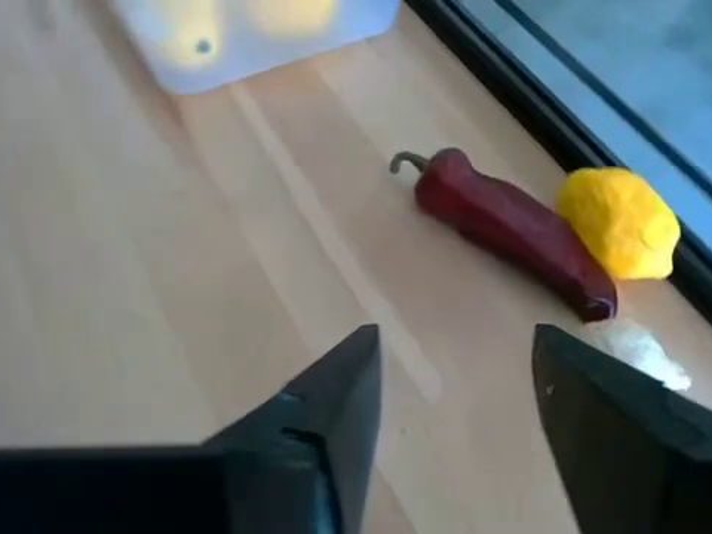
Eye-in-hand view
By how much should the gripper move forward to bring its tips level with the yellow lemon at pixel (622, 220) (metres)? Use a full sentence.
Moving straight along its axis, the tool tip reaches the level of the yellow lemon at pixel (622, 220) after 0.135 metres.

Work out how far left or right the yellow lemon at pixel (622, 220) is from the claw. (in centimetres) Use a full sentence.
The TCP must translate sideways to align with the yellow lemon at pixel (622, 220), by 9.4 centimetres to the right.

